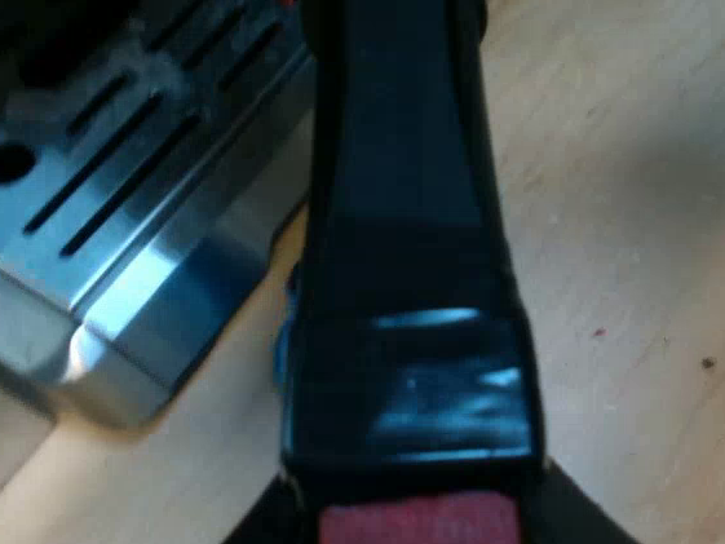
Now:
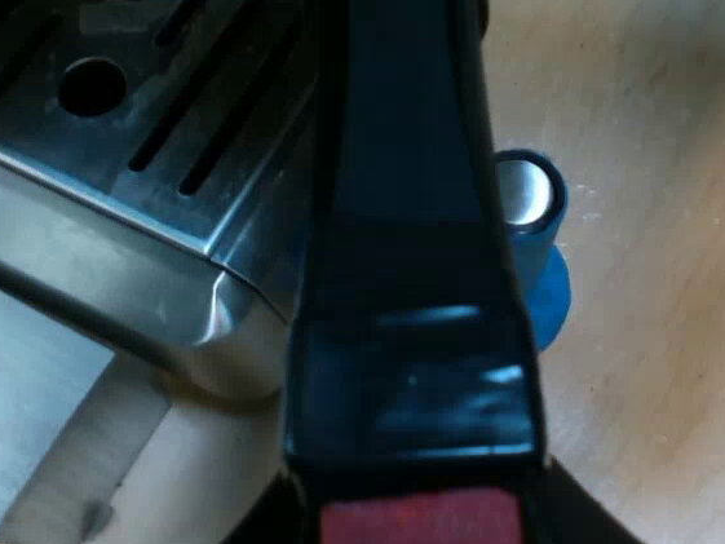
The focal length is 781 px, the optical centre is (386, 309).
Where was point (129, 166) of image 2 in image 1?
[23, 228]
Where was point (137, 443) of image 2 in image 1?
[20, 460]
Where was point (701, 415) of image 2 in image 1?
hidden
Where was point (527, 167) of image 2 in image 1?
hidden
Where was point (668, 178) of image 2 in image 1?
[526, 271]
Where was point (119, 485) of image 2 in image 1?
[1, 490]
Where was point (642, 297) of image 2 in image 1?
hidden
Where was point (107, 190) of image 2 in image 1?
[1, 248]
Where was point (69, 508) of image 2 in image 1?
out of view
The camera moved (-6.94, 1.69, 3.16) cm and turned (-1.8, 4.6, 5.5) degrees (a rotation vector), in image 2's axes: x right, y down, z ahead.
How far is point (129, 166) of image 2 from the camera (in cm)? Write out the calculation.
Same point in image 1: (23, 228)
Lens distortion: small
With the camera's turn undone = (23, 228) rotated by (1.8, -4.6, -5.5) degrees = (-65, 239)
Parallax in x = -65 - 129 = -194 px
Pixels from centre = -65 - 386 = -451 px
Depth = (focal length * move right - pixels from centre * move ahead) / parallax = (781 * (-6.94) - (-451) * 3.16) / (-194) = (-5420.14 - (-1425.16)) / (-194) = -3994.98 / (-194) = 20.6 cm
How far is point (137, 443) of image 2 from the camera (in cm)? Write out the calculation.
Same point in image 1: (20, 460)
Lens distortion: small
With the camera's turn undone = (20, 460) rotated by (1.8, -4.6, -5.5) degrees = (-41, 479)
Parallax in x = -41 - 137 = -178 px
Pixels from centre = -41 - 386 = -427 px
Depth = (focal length * move right - pixels from centre * move ahead) / parallax = (781 * (-6.94) - (-427) * 3.16) / (-178) = (-5420.14 - (-1349.32)) / (-178) = -4070.82 / (-178) = 22.9 cm
